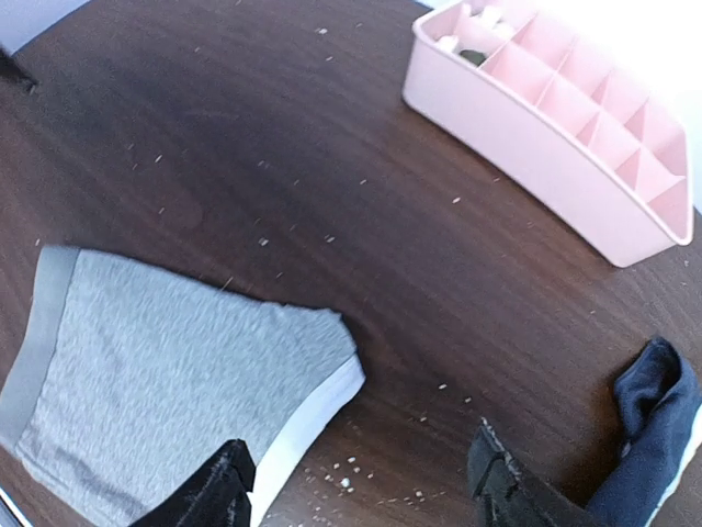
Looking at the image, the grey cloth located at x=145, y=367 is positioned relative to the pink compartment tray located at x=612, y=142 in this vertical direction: down.
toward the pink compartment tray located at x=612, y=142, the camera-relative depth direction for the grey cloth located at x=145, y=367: farther
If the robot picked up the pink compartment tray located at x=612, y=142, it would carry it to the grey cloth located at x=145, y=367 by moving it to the left in the frame.
